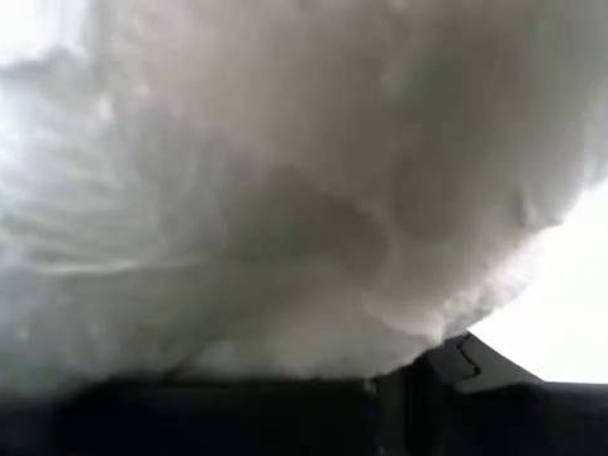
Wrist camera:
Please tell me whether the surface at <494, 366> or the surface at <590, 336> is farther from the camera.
The surface at <590, 336>

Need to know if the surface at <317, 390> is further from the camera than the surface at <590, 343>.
No

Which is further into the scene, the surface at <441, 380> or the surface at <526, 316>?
The surface at <526, 316>

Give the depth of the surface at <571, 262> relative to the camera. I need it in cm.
15.4 centimetres

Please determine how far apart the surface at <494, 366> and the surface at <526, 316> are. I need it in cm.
12.3 centimetres

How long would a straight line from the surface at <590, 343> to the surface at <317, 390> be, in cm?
17.4 centimetres

